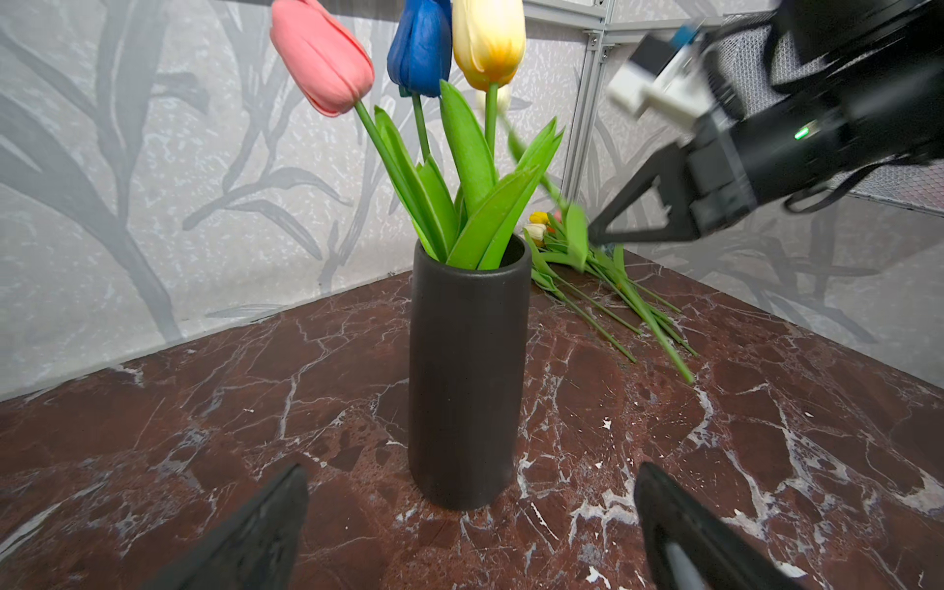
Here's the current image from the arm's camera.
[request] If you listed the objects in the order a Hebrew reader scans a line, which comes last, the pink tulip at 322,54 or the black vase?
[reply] the pink tulip
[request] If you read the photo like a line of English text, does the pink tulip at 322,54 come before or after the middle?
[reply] before
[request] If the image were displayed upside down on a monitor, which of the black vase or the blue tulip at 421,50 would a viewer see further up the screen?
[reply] the black vase
